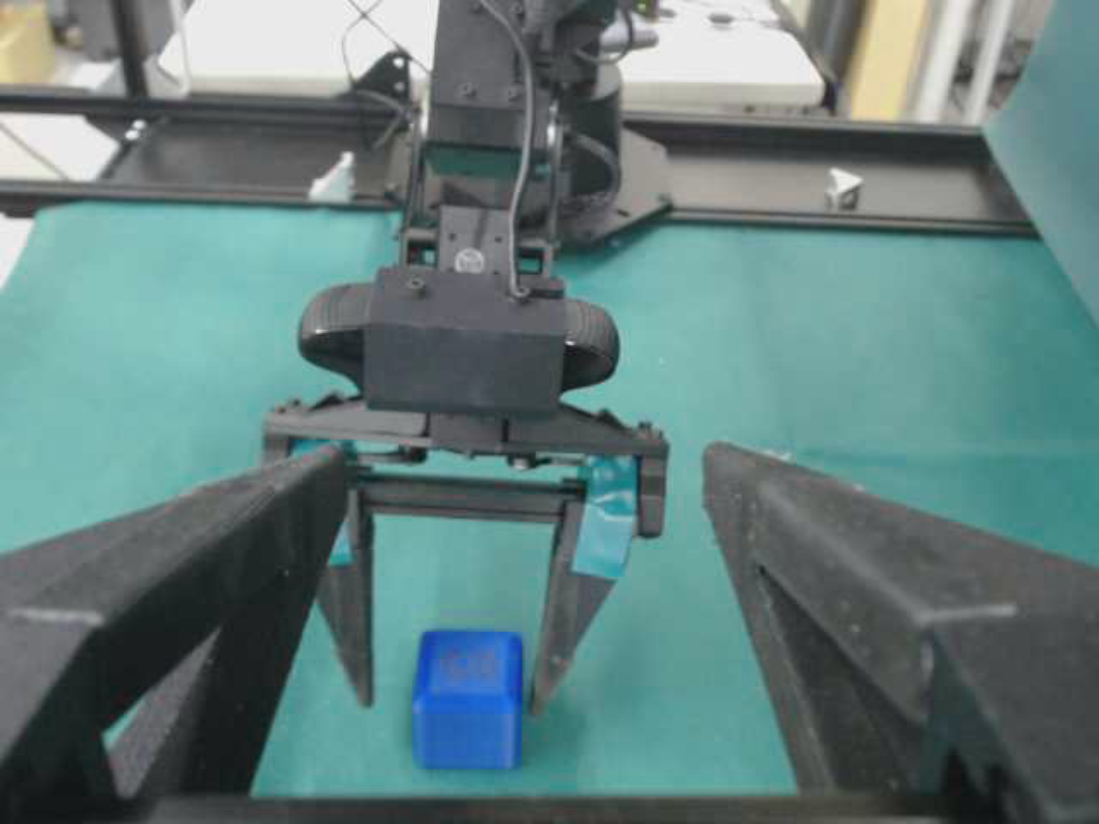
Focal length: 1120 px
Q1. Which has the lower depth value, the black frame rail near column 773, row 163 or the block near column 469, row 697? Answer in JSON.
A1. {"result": "block"}

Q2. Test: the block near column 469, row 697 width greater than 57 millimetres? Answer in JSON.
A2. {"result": false}

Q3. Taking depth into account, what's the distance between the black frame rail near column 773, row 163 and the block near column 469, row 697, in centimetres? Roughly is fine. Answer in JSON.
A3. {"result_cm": 55}

